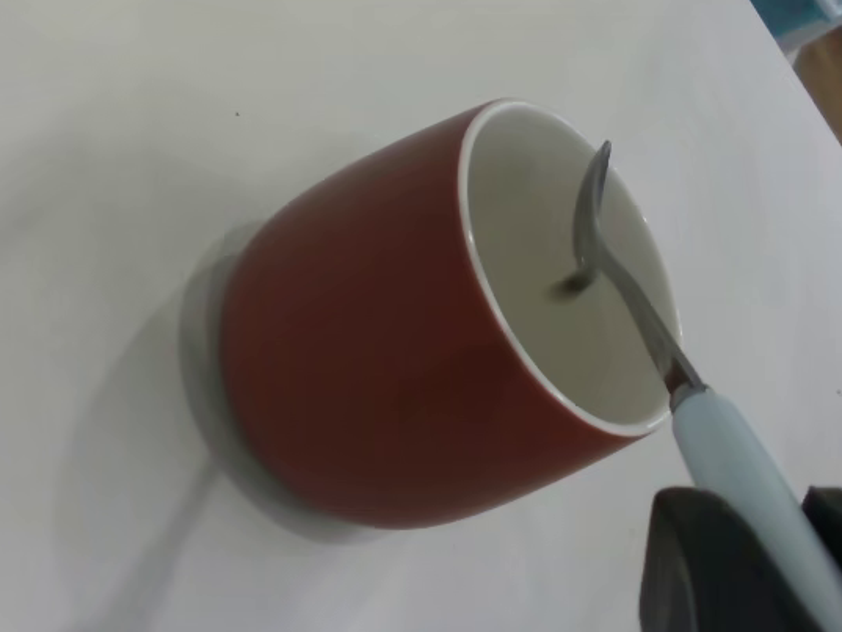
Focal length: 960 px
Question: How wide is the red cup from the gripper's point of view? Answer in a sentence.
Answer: The estimated width of the red cup is 9.1 centimeters.

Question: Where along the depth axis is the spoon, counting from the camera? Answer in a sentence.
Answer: The estimated depth of the spoon from the camera is 12.7 centimeters.

